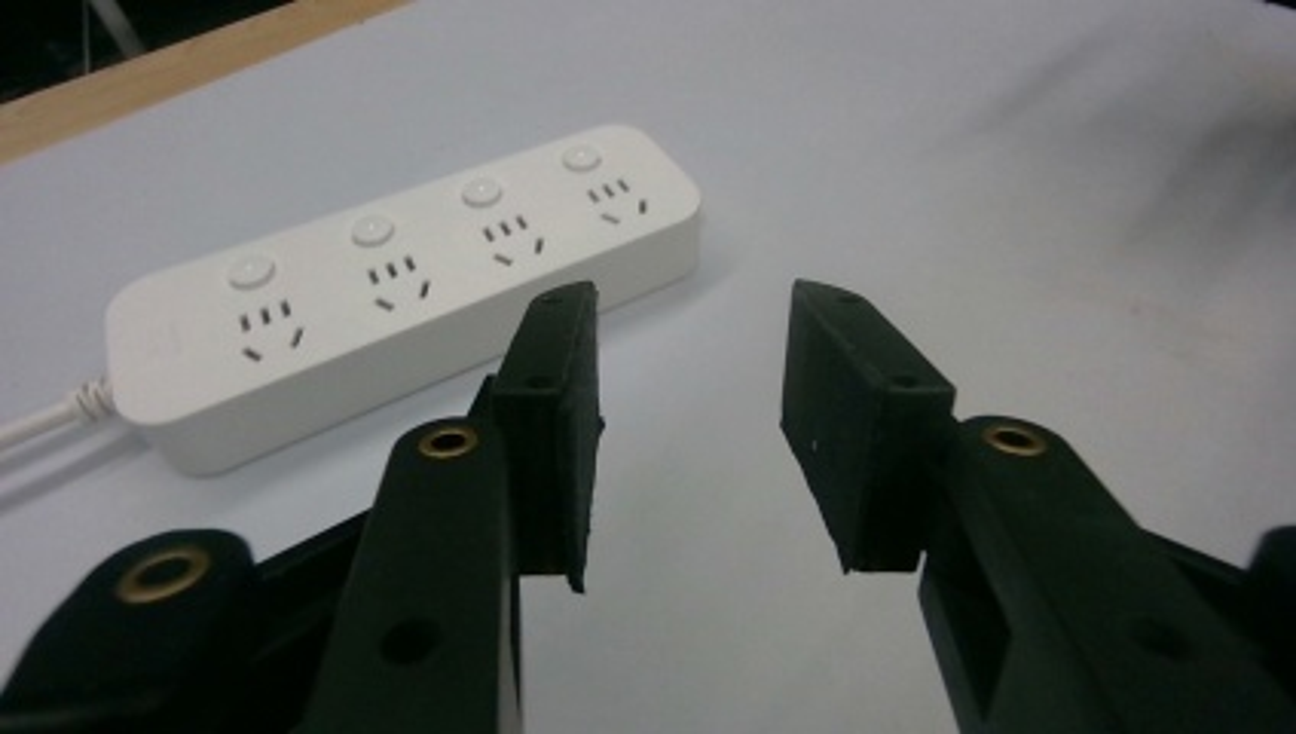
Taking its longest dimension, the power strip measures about 20.0cm.
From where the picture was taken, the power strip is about 21.2cm away.
